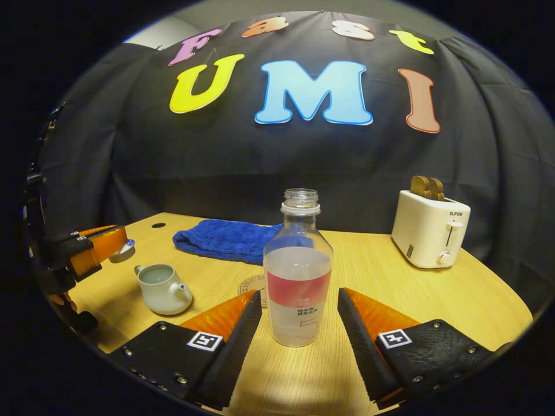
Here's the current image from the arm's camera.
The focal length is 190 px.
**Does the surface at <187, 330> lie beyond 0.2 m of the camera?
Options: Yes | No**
No

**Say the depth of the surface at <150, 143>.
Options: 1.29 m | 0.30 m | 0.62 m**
0.62 m

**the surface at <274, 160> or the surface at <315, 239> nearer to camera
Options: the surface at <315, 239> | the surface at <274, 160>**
the surface at <315, 239>

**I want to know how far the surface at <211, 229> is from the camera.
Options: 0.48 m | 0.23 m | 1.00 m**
0.48 m

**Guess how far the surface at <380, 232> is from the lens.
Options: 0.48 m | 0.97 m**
0.48 m

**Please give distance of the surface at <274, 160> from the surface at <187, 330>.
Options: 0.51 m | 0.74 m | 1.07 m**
0.51 m

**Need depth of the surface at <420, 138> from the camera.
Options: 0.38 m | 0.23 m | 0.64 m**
0.38 m

